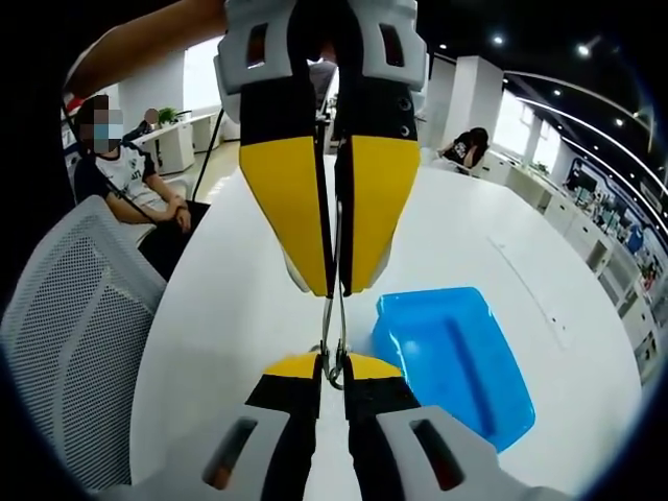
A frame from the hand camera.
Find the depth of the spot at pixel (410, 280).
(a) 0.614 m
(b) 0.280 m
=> (b) 0.280 m
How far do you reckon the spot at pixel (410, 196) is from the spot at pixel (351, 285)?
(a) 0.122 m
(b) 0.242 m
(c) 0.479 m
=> (c) 0.479 m
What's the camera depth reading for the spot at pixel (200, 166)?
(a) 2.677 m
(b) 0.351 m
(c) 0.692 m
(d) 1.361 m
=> (a) 2.677 m
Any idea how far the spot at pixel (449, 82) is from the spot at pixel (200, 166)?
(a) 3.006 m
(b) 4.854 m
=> (b) 4.854 m
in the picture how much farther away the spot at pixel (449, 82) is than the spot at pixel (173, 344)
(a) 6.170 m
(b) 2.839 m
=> (b) 2.839 m
